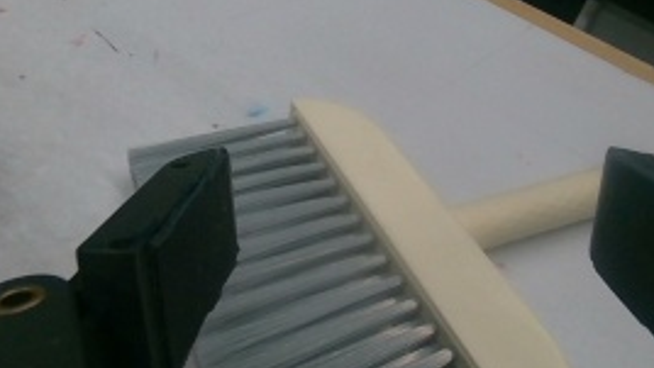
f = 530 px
1. At what distance from the camera does the hand brush @ [394, 288] appear?
(A) 6.8 in
(B) 20.4 in
(C) 11.8 in
(A)
2. At what distance from the camera does the spot at [103, 193] appear?
(A) 13.9 in
(B) 7.8 in
(B)
3. Which lies at the greater depth: the spot at [245, 325] or the spot at [452, 76]?
(A) the spot at [245, 325]
(B) the spot at [452, 76]
(B)
4. how far away is the hand brush @ [394, 288] from the spot at [272, 62]
(A) 6.3 in
(B) 2.6 in
(C) 4.1 in
(D) 9.8 in
(A)
5. Estimate how far from the lens the spot at [528, 315] is.
(A) 13.3 in
(B) 6.6 in
(C) 26.7 in
(D) 53.6 in
(B)
6. How far does the camera sit from the spot at [272, 62]?
(A) 16.9 in
(B) 11.3 in
(C) 38.0 in
(D) 25.4 in
(B)
7. camera distance: the spot at [425, 281] less than the spot at [579, 127]?
(A) No
(B) Yes
(B)
8. Compute the norm of the vector from the spot at [579, 127] to the spot at [528, 315].
(A) 17.1 in
(B) 7.1 in
(C) 11.0 in
(D) 4.5 in
(B)
